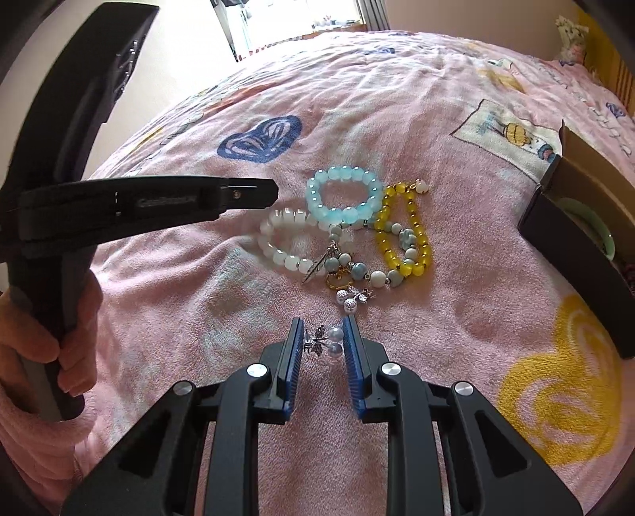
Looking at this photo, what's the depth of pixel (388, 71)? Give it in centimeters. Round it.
35 centimeters

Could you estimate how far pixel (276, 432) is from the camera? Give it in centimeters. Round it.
10 centimeters

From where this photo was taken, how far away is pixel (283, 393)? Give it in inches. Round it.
3 inches

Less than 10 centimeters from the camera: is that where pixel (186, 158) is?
No

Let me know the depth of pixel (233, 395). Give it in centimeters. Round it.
6 centimeters

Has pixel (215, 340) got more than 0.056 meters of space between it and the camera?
Yes

